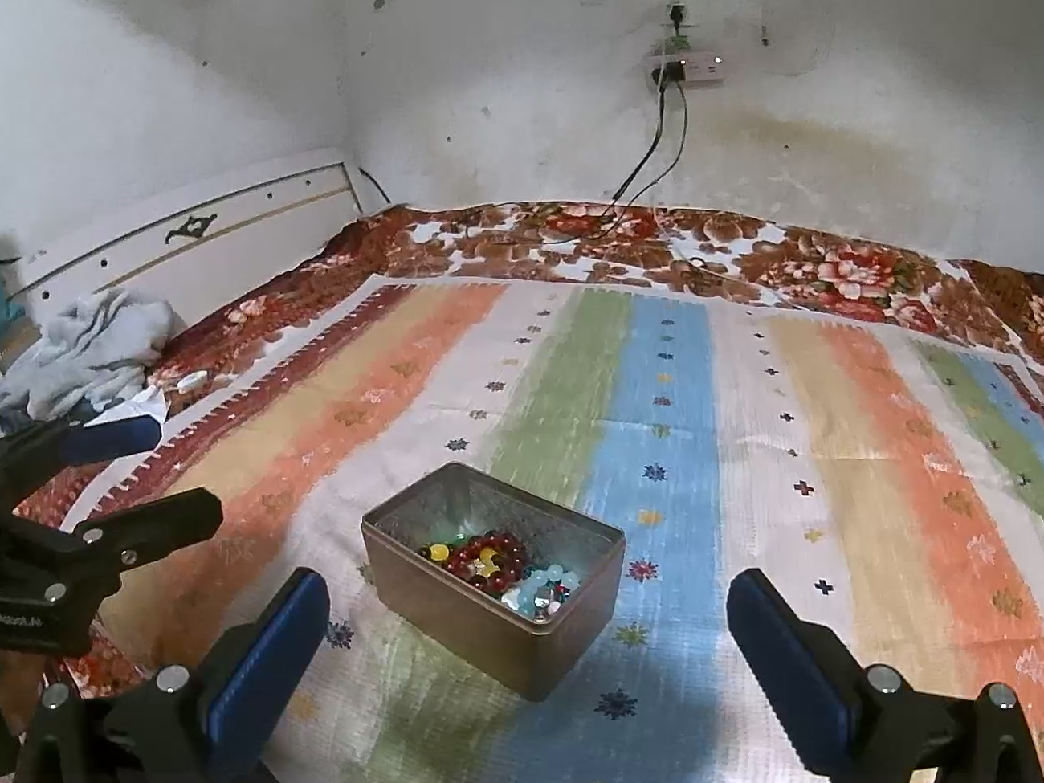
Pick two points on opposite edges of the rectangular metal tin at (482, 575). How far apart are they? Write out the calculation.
Real size ≈ 11.6 cm
Edge pixels: (439, 644), (533, 494)
Size in pixels = √((533 - 439)² + (644 - 494)²) = 177 px
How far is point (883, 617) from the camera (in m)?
0.274
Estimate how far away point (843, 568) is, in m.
0.322
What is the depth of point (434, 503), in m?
0.352
